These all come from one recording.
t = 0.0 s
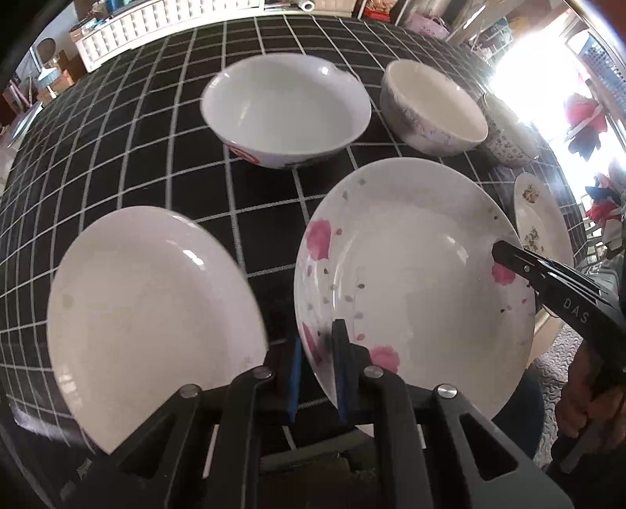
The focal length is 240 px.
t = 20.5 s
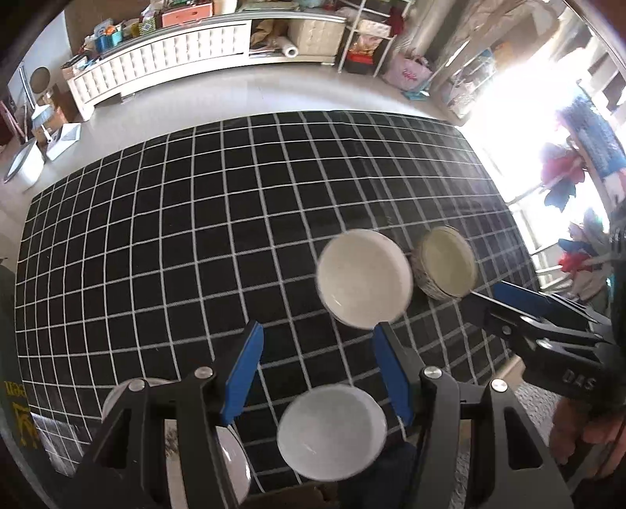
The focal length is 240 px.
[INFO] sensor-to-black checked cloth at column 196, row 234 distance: 291 millimeters
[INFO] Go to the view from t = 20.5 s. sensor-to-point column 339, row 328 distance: 291 millimeters
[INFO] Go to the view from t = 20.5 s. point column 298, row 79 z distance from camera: 1155 millimeters
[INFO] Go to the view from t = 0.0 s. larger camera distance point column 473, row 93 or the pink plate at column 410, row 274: point column 473, row 93
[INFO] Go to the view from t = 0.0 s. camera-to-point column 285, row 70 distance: 148 millimeters
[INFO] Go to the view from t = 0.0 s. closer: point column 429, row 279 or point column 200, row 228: point column 200, row 228
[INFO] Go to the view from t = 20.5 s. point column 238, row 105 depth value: 988 millimeters
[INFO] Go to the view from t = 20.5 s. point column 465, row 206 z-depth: 422 millimeters
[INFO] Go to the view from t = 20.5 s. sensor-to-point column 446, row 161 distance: 458 millimeters
